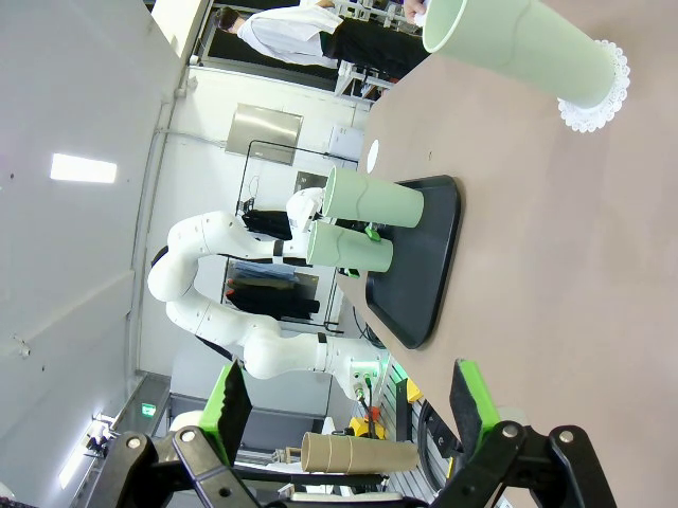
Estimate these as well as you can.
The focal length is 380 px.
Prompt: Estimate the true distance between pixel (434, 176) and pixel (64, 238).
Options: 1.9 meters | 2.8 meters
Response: 2.8 meters

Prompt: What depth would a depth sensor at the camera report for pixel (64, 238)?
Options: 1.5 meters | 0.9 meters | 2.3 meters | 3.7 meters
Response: 2.3 meters

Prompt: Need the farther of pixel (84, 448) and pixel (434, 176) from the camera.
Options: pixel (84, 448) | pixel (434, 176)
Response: pixel (84, 448)

